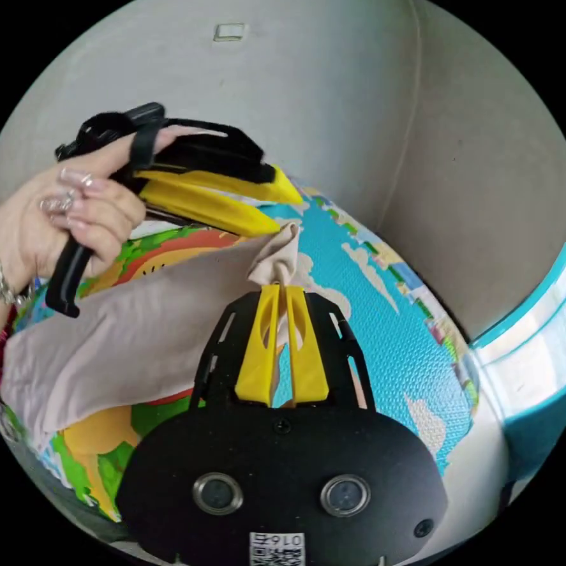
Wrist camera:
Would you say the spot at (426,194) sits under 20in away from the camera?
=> no
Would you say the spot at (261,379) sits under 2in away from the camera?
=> no
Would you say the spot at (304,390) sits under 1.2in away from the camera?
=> no
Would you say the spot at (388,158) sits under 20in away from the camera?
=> no
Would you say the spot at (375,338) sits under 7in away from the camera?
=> no
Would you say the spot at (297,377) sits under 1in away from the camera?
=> no
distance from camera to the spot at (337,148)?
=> 38in
